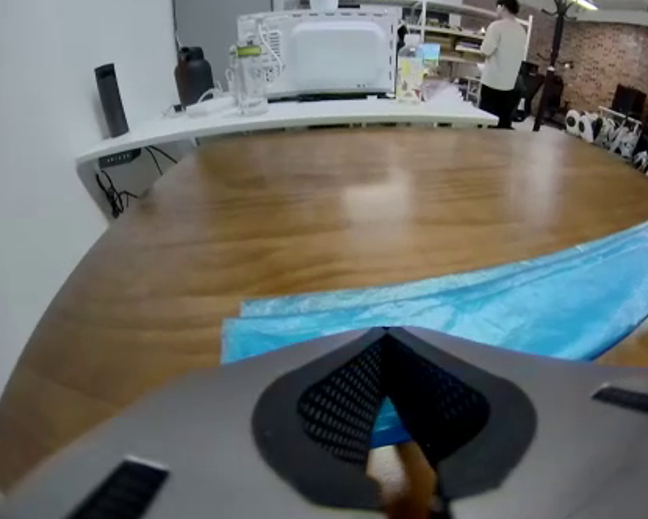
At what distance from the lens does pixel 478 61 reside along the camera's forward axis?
2181mm

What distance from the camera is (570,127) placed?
186.7 cm

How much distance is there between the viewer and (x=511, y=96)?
150.4 centimetres

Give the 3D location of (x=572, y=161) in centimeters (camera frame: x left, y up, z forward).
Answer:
(-47.2, 16.9, 26.9)

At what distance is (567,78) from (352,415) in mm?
5895

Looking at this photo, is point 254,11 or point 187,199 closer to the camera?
point 187,199

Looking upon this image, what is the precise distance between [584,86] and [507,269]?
5472mm

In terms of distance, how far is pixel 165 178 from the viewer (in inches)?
13.38

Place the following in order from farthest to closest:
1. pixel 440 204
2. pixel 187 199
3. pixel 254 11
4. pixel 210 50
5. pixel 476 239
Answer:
pixel 210 50, pixel 254 11, pixel 187 199, pixel 440 204, pixel 476 239

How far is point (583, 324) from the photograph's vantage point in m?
0.10

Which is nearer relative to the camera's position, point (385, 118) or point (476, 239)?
point (476, 239)

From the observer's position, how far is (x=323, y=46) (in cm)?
47.5

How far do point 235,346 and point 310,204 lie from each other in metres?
0.16

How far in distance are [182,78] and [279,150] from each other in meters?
0.64

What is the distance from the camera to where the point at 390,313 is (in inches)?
5.77

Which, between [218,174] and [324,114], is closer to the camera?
[218,174]

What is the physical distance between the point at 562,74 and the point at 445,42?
2911 mm

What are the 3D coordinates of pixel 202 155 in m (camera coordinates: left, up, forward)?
(0.230, 0.178, 0.398)

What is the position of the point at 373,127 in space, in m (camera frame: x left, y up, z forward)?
(-0.096, 0.277, 0.435)

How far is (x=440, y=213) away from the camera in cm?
21.1

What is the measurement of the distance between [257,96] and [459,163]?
47.5cm

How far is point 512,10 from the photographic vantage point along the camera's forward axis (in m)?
0.87

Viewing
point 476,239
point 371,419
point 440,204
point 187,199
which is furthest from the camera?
point 187,199
